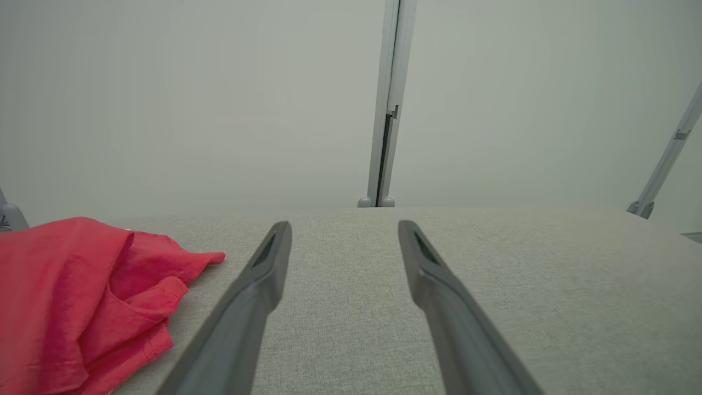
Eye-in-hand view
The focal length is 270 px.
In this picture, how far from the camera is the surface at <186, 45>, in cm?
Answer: 55.7 cm.
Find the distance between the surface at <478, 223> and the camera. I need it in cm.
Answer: 42.6 cm.
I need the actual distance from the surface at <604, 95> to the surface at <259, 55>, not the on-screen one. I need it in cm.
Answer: 94.4 cm.
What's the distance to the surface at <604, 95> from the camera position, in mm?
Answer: 743 mm.
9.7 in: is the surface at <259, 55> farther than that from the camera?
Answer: Yes.
